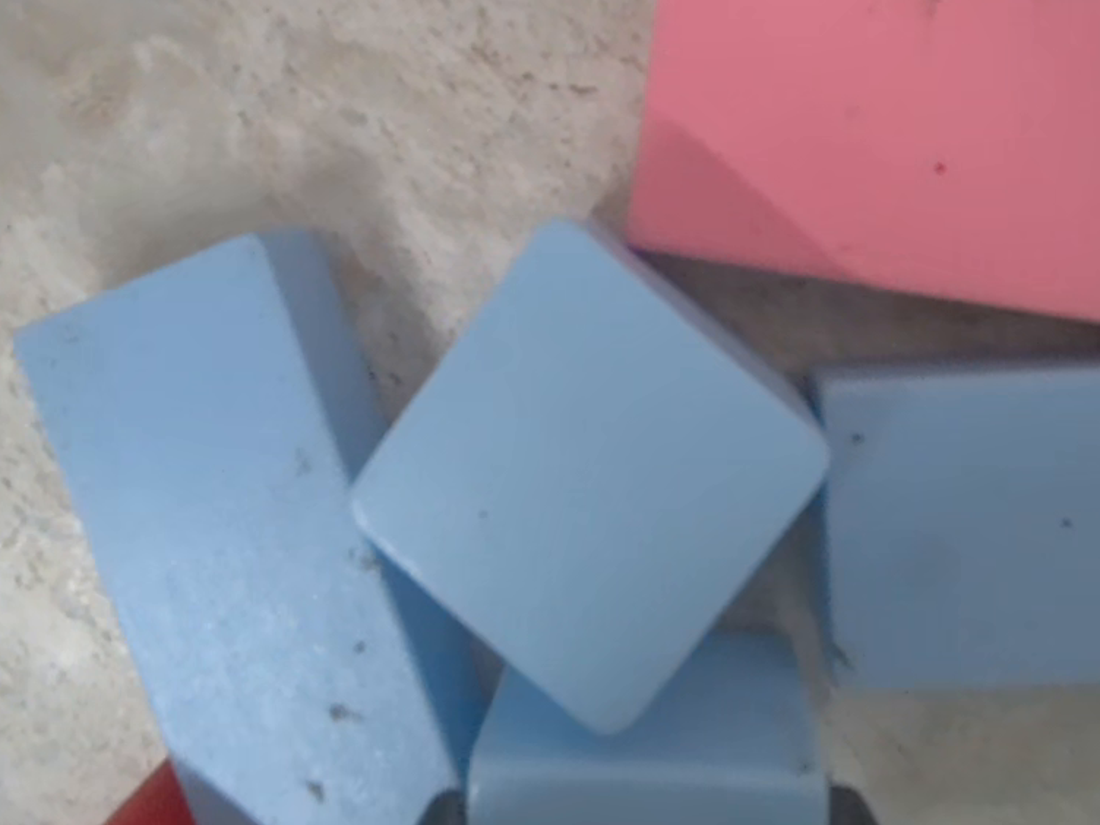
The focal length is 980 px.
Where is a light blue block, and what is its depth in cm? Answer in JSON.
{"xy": [597, 465], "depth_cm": 8.4}
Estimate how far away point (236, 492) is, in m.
0.098
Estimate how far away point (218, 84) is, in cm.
11.3
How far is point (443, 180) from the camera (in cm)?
11.1
